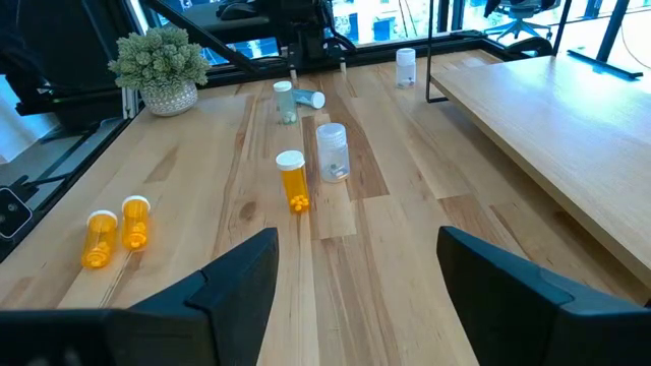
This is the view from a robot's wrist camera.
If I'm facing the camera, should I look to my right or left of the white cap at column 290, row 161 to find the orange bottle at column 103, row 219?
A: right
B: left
A
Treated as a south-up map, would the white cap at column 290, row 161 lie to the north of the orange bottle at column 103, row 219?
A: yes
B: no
B
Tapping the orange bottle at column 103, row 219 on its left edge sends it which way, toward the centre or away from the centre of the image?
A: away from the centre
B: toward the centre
B
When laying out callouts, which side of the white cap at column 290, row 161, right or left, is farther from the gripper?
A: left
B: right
A
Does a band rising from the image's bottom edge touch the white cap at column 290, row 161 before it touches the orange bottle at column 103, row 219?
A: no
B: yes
A
